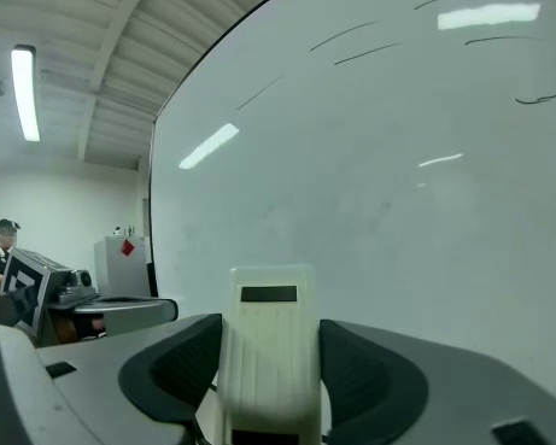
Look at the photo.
**i need the depth for the cream eraser
In meters, please. Round it. Answer in JSON.**
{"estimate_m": 0.08}

